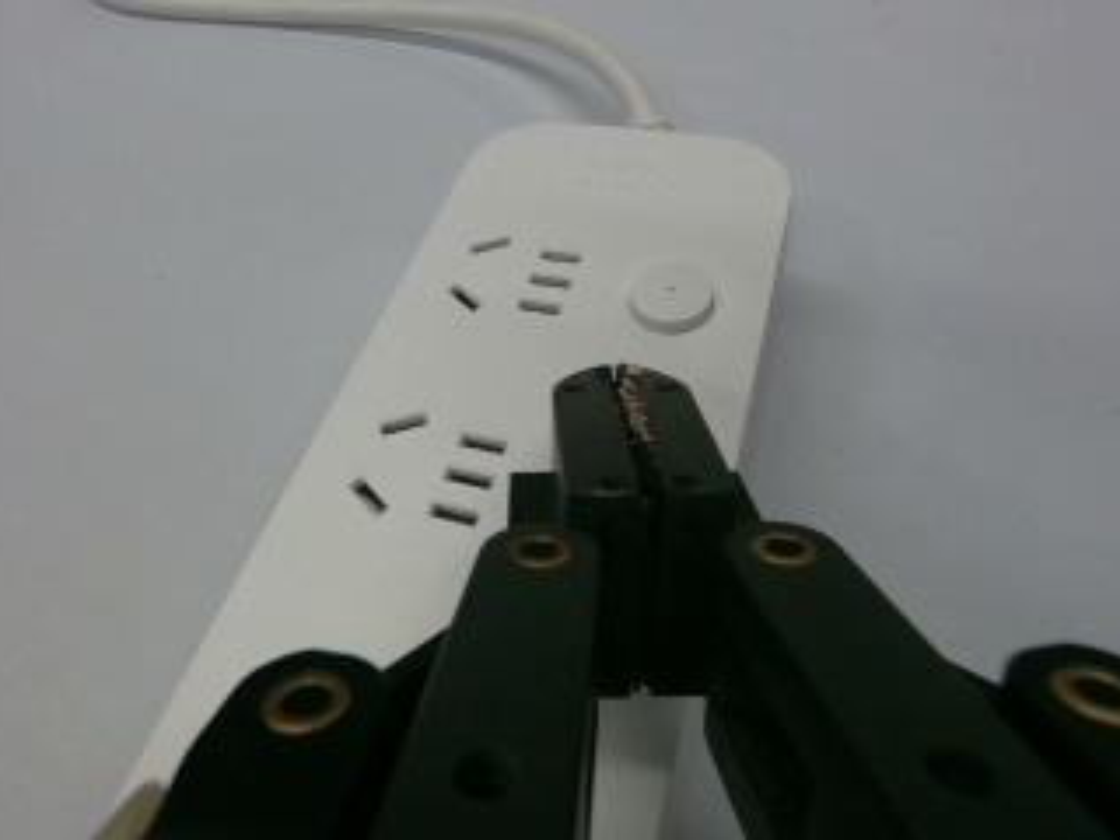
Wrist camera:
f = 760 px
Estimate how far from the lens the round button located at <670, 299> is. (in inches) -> Looks like 5.0 inches.
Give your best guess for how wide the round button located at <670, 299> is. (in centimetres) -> 1.3 centimetres wide.
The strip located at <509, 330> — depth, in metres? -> I'd estimate 0.132 metres.
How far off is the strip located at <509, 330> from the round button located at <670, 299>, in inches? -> About 1.1 inches apart.
